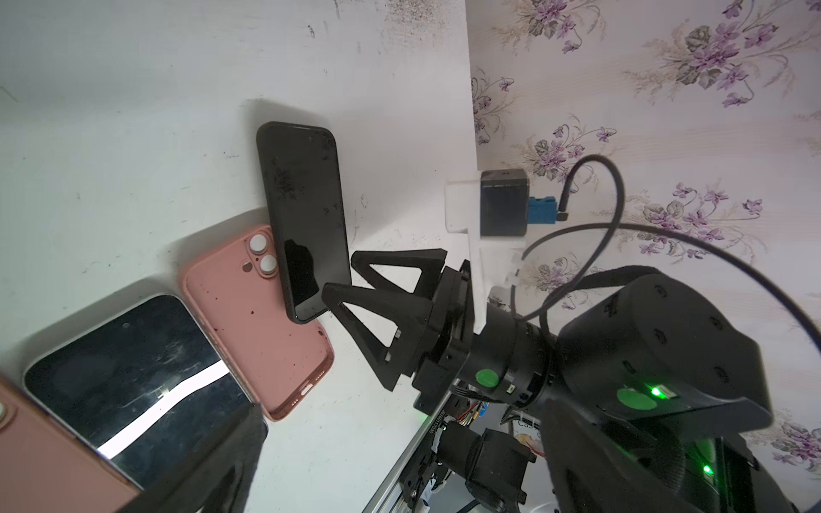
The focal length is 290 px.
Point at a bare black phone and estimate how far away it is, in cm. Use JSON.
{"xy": [297, 148], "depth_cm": 24.0}
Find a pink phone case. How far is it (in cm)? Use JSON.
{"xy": [278, 353], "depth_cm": 25.2}
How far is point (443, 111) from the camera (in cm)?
41.2
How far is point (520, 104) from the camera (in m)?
0.52
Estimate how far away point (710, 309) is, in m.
0.16
